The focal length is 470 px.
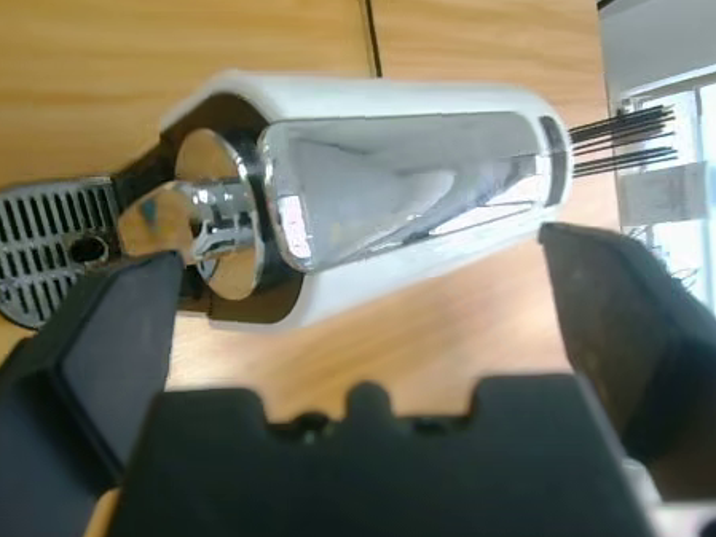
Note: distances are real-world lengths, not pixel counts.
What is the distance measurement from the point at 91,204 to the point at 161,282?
20.9 centimetres

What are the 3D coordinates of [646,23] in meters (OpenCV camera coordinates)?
(1.331, -1.132, 2.224)

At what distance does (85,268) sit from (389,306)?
287mm

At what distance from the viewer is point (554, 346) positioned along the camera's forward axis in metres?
0.727

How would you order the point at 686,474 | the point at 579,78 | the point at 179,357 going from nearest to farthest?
the point at 686,474, the point at 179,357, the point at 579,78

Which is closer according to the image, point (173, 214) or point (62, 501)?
point (62, 501)

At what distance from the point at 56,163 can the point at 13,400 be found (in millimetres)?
272

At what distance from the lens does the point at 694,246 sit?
7.608ft

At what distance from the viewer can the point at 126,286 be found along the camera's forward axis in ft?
0.303

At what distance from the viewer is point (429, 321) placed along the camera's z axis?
1.732 ft

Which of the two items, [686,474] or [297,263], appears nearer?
[686,474]

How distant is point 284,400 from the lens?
1.297 ft

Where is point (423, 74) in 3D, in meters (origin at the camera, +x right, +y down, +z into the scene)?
(0.071, -0.213, 0.526)

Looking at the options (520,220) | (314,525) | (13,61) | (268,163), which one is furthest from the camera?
(13,61)

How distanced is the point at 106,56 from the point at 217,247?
0.227m

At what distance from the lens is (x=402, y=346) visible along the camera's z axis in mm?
497

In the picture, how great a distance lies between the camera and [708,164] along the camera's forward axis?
2.117 m

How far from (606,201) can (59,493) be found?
3.137ft

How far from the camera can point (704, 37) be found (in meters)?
2.109

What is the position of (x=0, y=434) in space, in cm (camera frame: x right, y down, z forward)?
(-5.0, 2.3, 6.4)

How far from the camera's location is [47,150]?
285 mm

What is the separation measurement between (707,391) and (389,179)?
117 millimetres

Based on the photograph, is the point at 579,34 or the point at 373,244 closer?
the point at 373,244
